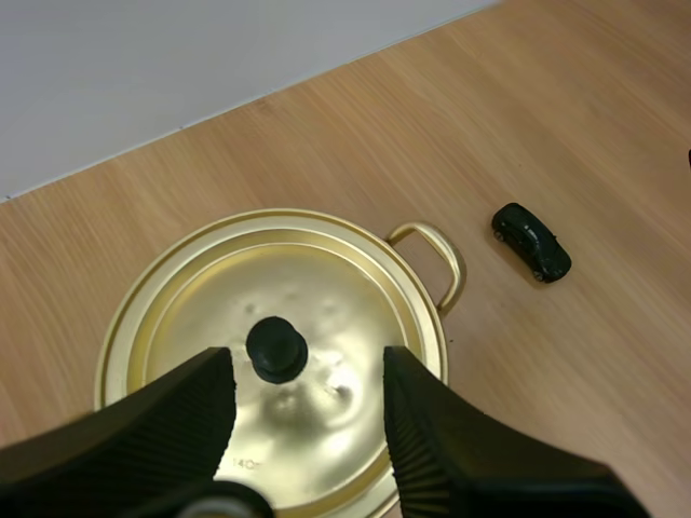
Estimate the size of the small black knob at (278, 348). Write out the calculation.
Real size ≈ 2.5 cm
Opposite edges: (256, 371), (296, 330)
Size in the image = √((296 − 256)² + (371 − 330)²) = 57 px
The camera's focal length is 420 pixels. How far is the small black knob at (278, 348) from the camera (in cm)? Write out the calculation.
Distance = focal length × real size ÷ size in the image = 420 × 2.5 ÷ 57 = 18.4 cm
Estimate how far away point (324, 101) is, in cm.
38.6
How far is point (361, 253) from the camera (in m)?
0.241
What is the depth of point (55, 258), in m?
0.301
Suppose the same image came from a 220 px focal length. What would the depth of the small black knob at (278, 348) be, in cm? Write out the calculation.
Distance = focal length × real size ÷ size in the image = 220 × 2.5 ÷ 57 = 9.6 cm
